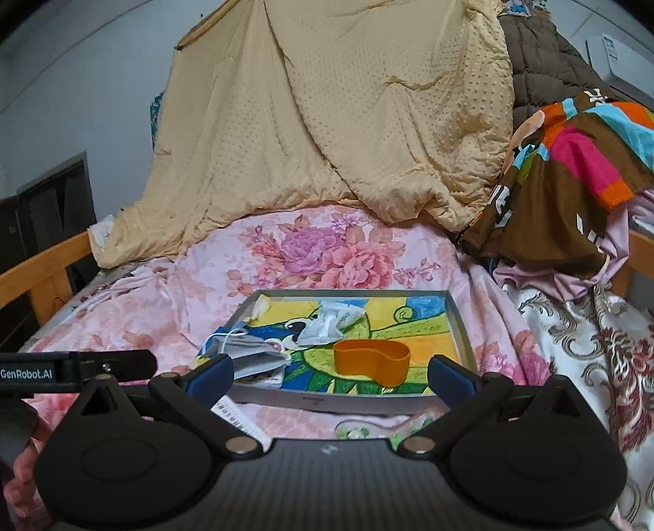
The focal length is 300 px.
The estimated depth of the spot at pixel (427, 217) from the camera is 66.2 cm.
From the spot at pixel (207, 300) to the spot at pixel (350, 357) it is 33.4 cm.
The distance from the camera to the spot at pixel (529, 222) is 41.6 cm.
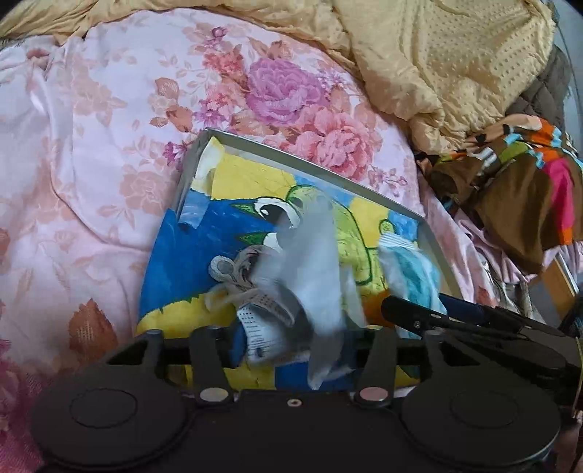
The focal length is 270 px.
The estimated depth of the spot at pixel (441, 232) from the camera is 43.6 cm.
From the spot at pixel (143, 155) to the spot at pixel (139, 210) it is 7.2 cm.
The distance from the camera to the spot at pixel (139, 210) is 19.6 cm.
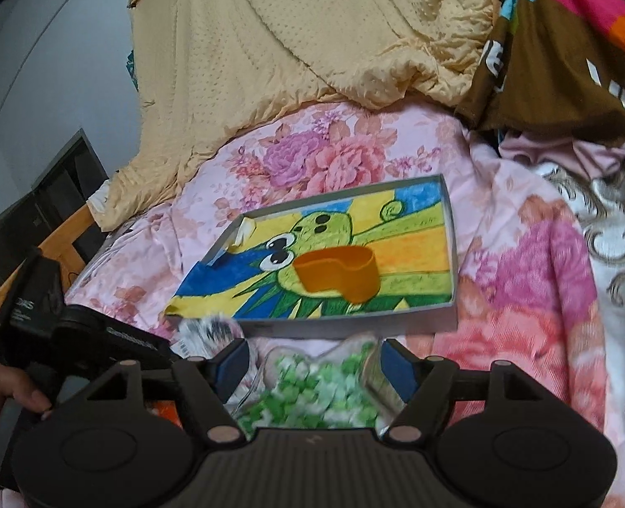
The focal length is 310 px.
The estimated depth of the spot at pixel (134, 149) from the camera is 125.8 cm.
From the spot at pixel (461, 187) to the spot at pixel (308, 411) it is 36.9 cm.
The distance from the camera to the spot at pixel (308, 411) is 19.6 cm.
